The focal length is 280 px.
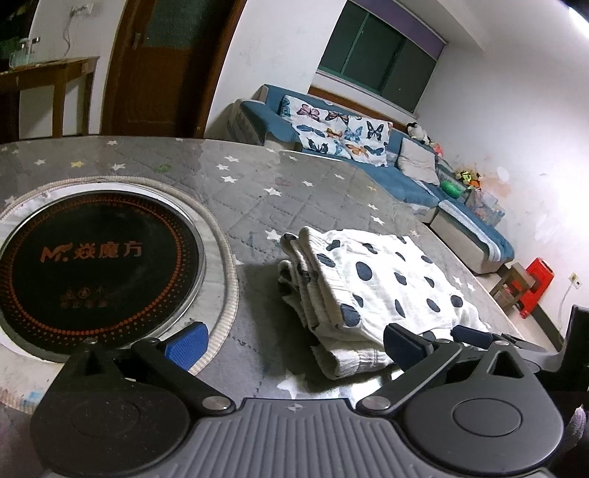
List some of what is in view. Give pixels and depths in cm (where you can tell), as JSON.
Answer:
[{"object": "red stool", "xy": [536, 289]}, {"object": "round black induction cooktop", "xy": [95, 264], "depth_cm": 20.2}, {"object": "table", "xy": [324, 191], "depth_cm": 49.0}]

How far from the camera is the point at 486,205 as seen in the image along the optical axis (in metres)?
2.375

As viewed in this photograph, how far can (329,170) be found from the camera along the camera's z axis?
1.969 ft

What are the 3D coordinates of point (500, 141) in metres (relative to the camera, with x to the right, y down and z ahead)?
(2.326, -1.333, 2.280)

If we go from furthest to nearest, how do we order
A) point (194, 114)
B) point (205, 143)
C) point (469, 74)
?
point (469, 74)
point (194, 114)
point (205, 143)

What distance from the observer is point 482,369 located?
2.59 inches

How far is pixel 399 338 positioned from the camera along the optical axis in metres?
0.118

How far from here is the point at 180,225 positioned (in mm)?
287

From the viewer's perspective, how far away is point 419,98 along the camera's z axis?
3.168m

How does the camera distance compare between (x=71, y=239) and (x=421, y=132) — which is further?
(x=421, y=132)

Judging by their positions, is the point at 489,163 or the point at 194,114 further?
the point at 489,163

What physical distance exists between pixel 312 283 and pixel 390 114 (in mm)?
3440

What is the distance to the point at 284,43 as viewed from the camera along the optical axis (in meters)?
1.659

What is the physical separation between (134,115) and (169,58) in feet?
1.789

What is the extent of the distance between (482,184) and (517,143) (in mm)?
684

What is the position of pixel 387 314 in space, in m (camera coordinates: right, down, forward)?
(0.081, 0.050, 0.231)

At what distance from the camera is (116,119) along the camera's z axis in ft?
5.358

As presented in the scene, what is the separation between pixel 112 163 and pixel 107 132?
74.75 inches
